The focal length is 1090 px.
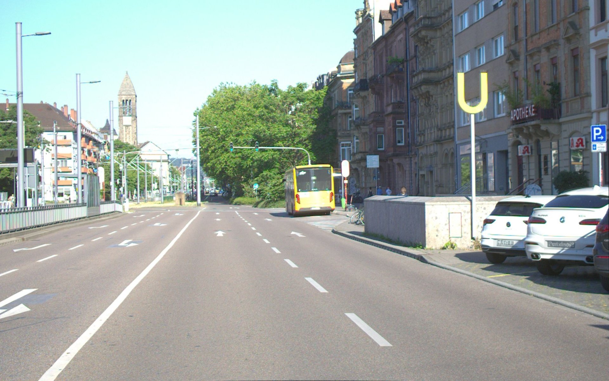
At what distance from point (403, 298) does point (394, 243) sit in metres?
15.6

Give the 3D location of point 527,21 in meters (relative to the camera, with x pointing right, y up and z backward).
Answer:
(11.98, 8.69, -57.71)

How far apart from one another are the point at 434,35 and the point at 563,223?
204 ft

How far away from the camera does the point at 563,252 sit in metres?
18.7

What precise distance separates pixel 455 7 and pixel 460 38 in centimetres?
273

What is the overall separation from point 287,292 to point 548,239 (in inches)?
199

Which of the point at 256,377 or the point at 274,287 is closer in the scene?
the point at 256,377

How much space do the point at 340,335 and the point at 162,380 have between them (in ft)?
10.6

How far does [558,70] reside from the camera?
175ft

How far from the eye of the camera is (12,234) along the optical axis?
39997mm

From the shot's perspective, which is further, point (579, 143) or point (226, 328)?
point (579, 143)

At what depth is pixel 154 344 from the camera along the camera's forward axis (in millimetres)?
10890

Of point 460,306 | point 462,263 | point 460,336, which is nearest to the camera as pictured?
point 460,336

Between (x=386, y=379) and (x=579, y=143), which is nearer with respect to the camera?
(x=386, y=379)

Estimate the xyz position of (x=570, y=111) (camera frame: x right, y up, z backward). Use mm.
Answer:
(12671, 3514, -51353)

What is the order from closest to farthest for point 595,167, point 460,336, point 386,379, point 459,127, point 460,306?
point 386,379
point 460,336
point 460,306
point 595,167
point 459,127

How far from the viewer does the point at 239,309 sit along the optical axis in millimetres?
14194

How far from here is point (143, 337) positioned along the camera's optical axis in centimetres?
1143

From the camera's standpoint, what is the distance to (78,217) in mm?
58683

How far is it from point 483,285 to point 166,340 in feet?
27.2

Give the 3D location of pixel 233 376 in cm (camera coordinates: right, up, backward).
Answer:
(-57, -155, -893)

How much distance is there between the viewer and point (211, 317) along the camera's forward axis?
43.3 feet

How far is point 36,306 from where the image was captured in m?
15.1
